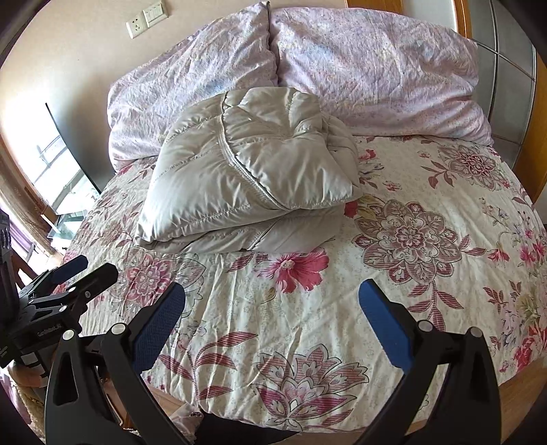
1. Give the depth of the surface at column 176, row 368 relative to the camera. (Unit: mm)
179 millimetres
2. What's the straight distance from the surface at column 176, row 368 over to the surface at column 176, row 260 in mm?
153 millimetres
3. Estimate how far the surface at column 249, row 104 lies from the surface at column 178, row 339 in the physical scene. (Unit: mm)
328 millimetres
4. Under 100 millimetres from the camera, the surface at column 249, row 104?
no
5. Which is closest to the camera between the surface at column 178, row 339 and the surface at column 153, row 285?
the surface at column 178, row 339
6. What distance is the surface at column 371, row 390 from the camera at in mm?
135 millimetres
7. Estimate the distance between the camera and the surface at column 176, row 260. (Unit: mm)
280 millimetres
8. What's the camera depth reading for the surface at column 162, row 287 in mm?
252 millimetres
